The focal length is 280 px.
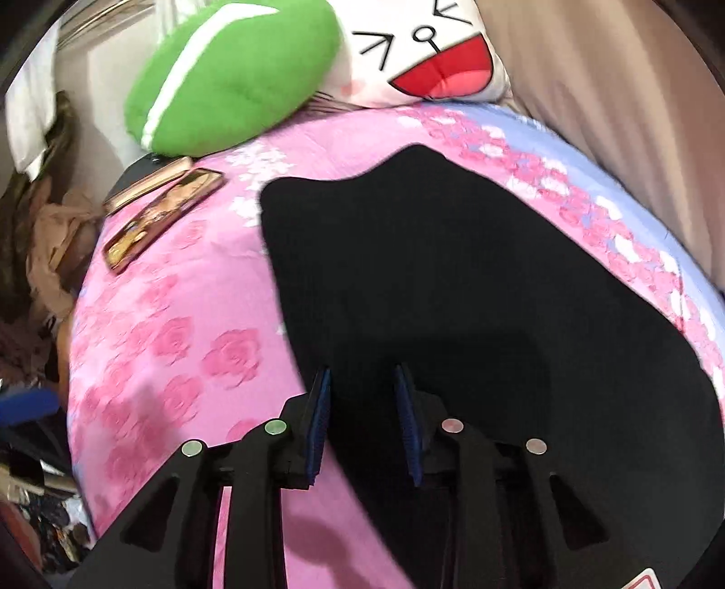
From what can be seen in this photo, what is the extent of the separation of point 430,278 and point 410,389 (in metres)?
0.076

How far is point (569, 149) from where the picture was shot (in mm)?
298

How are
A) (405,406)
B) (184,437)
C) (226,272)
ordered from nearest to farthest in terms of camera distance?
(405,406) < (184,437) < (226,272)

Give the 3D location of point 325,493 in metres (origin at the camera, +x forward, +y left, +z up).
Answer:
(0.105, 0.017, -0.086)

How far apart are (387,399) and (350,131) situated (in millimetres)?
328

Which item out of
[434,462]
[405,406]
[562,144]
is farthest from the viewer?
[562,144]

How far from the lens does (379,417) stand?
0.390 feet

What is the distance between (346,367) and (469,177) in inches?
6.94

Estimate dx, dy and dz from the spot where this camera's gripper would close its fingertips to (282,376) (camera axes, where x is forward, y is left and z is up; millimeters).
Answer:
(10, 42, -2)

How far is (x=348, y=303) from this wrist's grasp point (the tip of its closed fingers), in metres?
0.043

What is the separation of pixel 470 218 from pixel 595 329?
113 mm

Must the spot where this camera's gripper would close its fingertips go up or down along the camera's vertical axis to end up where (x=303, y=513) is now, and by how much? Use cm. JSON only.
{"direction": "down", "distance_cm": 5.9}

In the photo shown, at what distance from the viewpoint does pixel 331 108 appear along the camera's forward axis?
0.376m

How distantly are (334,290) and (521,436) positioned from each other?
12.5 cm

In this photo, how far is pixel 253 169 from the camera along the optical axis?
0.267 meters

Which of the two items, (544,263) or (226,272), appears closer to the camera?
(544,263)

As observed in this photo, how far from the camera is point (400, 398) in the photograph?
10.4 centimetres

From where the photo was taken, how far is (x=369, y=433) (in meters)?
0.116

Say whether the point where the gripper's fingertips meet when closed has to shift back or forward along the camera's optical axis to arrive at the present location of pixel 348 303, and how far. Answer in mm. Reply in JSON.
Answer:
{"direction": "forward", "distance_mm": 22}

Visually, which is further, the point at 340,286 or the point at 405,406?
the point at 340,286

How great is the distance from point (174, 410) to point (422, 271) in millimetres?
167

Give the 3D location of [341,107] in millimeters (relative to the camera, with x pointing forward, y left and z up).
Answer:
(374, 33, 321)

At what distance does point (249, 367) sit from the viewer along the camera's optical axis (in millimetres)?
142

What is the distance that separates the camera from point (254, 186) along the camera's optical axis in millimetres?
244

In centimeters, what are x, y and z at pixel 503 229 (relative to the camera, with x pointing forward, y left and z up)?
(16.9, -9.6, 5.0)

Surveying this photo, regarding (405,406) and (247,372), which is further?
(247,372)

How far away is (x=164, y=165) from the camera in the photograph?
278 millimetres
